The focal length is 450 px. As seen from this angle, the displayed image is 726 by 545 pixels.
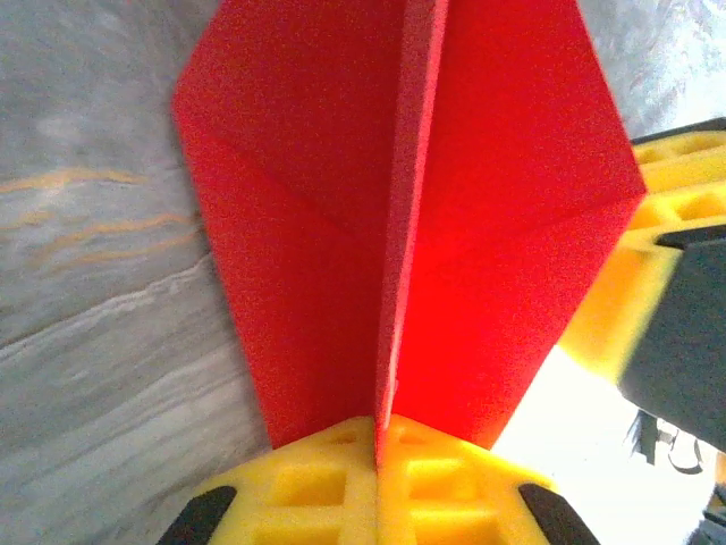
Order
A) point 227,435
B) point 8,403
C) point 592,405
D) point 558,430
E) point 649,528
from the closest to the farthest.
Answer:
point 8,403 < point 227,435 < point 558,430 < point 592,405 < point 649,528

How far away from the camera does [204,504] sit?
5.9 cm

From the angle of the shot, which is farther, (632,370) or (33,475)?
(632,370)

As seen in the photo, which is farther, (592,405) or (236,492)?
(592,405)

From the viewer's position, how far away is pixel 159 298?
7.0 cm

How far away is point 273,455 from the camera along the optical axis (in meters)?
0.073

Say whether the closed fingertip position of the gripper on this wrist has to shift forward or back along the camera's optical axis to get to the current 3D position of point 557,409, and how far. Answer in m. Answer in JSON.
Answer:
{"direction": "forward", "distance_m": 0.101}

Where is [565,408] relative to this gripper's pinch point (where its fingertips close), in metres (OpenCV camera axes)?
(0.088, 0.026, 0.107)

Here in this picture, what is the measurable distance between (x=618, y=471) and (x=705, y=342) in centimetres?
26.7

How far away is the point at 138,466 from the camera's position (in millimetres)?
74

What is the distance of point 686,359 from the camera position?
8.5cm

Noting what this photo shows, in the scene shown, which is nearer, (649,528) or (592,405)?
(592,405)

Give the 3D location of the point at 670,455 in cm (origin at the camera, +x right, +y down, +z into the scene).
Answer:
(21.4, 12.9, 31.2)

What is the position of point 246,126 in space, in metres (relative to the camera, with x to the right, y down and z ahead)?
(-0.019, -0.022, 0.068)

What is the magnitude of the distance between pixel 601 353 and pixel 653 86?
148 mm

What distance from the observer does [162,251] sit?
0.226 ft

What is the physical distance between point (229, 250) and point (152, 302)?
1.4cm

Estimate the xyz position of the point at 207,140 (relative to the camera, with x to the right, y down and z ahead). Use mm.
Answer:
(-24, -20, 67)

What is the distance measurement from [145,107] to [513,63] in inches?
2.09

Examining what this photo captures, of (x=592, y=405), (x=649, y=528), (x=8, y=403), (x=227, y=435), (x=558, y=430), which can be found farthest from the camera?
(x=649, y=528)

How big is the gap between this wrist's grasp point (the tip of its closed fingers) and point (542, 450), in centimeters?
13.2

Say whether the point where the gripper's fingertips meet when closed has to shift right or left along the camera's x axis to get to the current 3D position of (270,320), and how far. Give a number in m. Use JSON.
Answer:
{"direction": "left", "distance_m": 0.019}

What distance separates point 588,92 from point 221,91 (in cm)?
5.3

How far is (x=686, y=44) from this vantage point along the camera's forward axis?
7.68 inches

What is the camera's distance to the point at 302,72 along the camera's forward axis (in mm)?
68

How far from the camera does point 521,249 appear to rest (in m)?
0.076
